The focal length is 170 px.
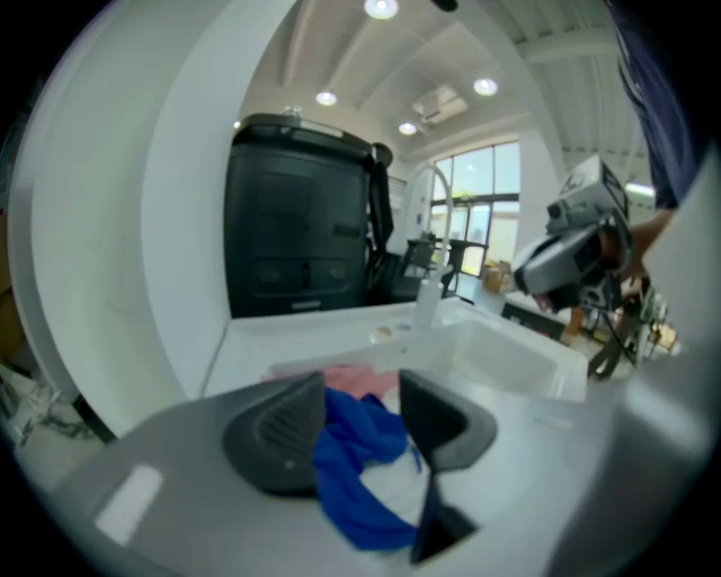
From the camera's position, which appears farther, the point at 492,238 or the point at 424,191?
the point at 424,191

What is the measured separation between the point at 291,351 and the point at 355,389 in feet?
0.403

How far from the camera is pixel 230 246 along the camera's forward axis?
0.396 metres

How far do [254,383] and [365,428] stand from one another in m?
0.152

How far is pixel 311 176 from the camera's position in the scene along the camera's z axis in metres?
0.448

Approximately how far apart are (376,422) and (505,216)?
562.7 centimetres

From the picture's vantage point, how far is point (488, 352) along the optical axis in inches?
16.28

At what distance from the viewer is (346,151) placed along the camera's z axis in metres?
0.459

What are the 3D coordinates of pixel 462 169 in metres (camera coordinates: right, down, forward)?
(3.299, -4.080, 4.420)

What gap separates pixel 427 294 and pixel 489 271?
4.301 m

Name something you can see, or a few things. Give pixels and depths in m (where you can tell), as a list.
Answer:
- pink towel (361, 380): 0.263 m
- blue towel (355, 461)

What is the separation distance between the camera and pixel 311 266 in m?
0.529

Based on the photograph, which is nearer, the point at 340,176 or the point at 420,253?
the point at 340,176

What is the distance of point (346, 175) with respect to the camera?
50.8 centimetres

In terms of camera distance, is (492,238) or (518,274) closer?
(518,274)

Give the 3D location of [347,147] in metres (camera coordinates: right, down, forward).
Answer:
(-0.048, -0.459, 0.438)

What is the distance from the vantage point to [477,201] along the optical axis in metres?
4.193

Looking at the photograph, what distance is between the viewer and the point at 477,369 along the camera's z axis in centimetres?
42.4
